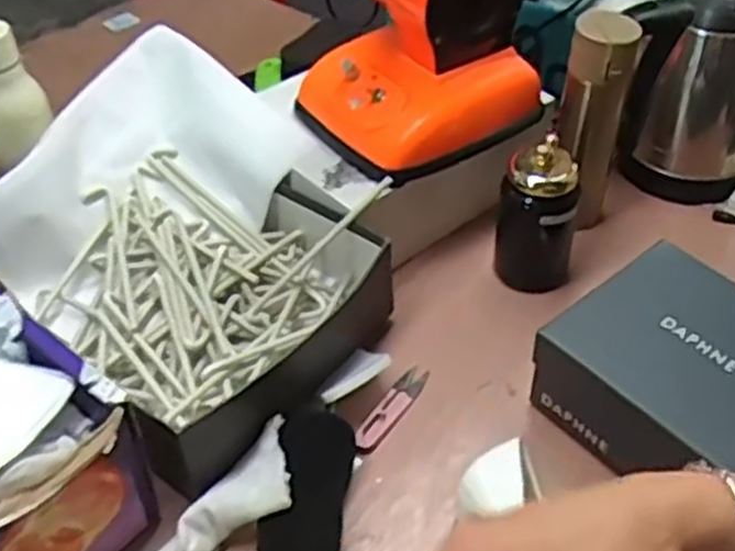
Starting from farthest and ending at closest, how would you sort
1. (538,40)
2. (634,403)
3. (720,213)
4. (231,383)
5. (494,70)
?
1. (538,40)
2. (720,213)
3. (494,70)
4. (231,383)
5. (634,403)

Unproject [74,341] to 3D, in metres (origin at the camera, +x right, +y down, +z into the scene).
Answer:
(-0.267, 0.060, 0.837)

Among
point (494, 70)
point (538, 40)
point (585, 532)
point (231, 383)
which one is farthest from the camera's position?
point (538, 40)

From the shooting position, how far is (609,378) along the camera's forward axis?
67.2 cm

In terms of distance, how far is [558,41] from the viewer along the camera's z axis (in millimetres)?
1043

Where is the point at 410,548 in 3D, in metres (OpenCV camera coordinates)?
(0.035, 0.215, 0.700)

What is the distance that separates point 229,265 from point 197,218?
0.08 m

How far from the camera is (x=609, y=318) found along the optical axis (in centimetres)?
72.0

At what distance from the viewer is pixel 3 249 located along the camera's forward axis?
802 mm

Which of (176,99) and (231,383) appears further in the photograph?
(176,99)

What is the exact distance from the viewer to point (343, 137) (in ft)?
2.80

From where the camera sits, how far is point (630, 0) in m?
0.98

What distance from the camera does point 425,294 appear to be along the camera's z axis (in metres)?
0.85

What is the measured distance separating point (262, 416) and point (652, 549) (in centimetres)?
43.6

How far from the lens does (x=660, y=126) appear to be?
3.529ft

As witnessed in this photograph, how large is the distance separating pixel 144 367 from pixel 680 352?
0.45 meters

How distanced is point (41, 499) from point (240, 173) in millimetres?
402

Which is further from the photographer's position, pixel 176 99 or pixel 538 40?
pixel 538 40

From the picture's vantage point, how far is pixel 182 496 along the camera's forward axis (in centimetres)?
73.1

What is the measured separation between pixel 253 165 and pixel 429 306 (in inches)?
9.01

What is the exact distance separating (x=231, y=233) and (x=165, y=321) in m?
0.12

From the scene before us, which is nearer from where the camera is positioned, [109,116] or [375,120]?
[375,120]

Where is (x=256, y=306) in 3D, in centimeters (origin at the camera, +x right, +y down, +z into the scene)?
(-10.1, 2.8, 82.3)
